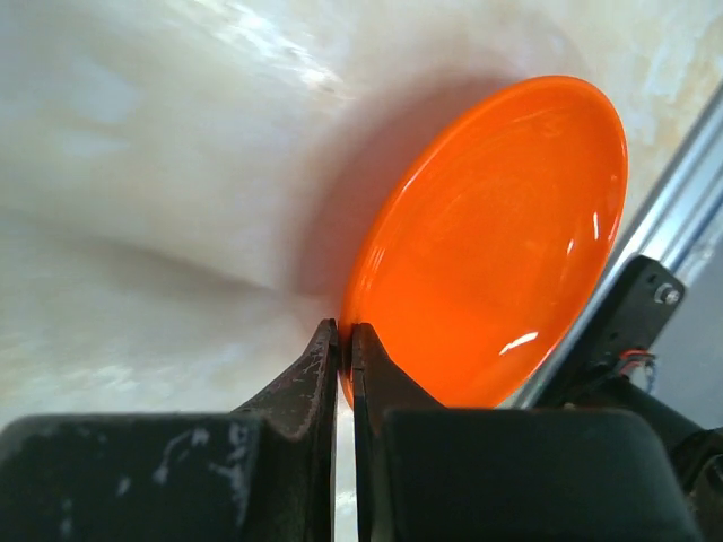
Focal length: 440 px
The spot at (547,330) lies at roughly 223 mm from the camera.
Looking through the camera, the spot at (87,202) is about 114 mm away.
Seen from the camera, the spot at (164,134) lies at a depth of 116 mm.
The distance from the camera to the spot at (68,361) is 128 mm.
